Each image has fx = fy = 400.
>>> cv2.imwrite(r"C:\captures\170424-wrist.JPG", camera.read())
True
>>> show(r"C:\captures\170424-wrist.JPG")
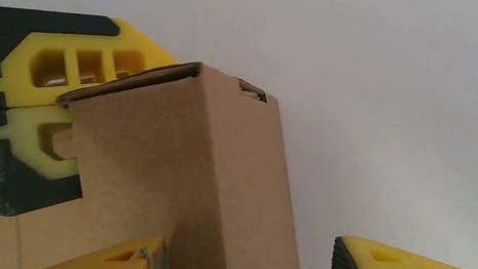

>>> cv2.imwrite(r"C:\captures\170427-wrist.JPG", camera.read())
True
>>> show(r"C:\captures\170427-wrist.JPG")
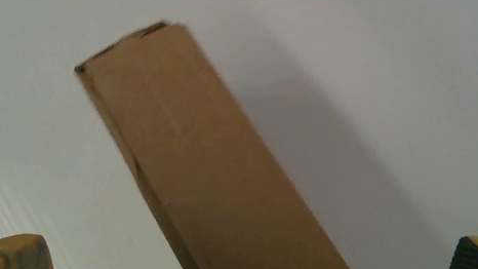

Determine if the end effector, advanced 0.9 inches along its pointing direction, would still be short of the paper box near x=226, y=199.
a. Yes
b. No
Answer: a. Yes
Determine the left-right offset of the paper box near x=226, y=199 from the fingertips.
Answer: 0.3 inches to the left.
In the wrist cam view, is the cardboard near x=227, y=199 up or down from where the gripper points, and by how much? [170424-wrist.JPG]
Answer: 0.3 inches up.
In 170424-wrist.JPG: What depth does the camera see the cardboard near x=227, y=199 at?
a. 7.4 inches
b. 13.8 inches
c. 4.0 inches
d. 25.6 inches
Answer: c. 4.0 inches
